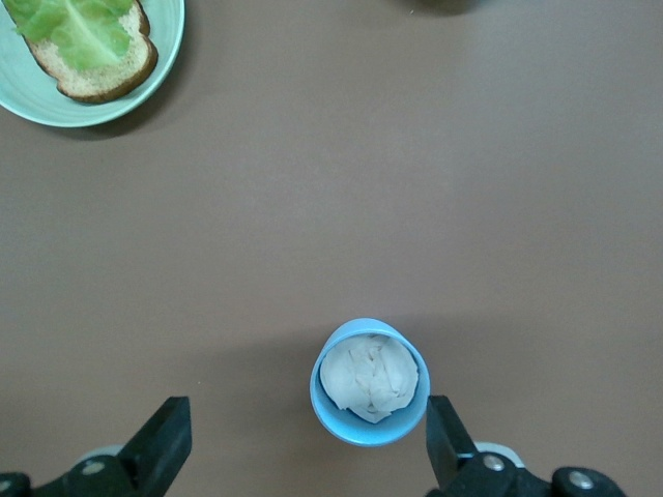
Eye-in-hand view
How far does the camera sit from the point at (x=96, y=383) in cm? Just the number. 37.1
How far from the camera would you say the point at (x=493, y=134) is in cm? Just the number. 35.6
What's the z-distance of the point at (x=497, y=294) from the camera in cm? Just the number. 35.9
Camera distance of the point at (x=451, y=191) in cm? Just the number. 35.8
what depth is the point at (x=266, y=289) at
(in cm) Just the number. 36.5
